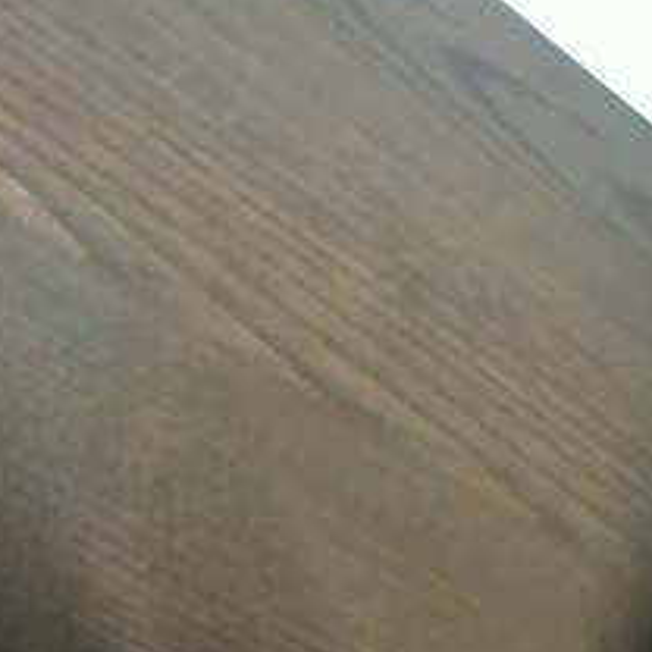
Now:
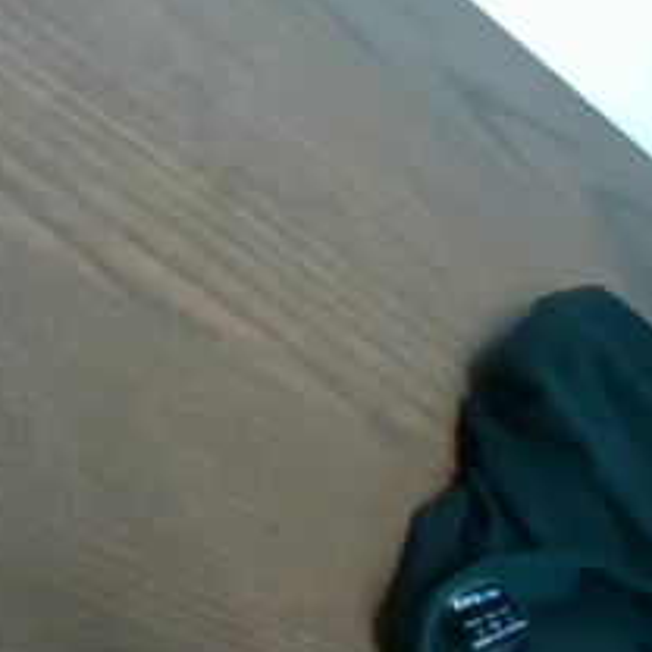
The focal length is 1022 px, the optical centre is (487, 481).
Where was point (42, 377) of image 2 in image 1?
[250, 474]
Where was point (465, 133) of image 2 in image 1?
[630, 237]
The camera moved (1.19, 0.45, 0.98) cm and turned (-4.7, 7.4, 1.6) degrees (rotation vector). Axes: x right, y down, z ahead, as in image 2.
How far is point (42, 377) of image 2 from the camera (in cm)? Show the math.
In image 1: (250, 474)
Lens distortion: small
Corrected for the turn = (250, 474) rotated by (4.7, -7.4, -1.6) degrees = (103, 397)
Disparity in x = 103 - 42 = 61 px
Pixels from centre = 103 - 487 = -384 px
Depth = (focal length · move right - pixels from centre · move ahead) / disparity = (1022 · 1.19 - (-384) · 0.98) / 61 = (1216.18 - (-376.32)) / 61 = 1592.5 / 61 = 26.1 cm
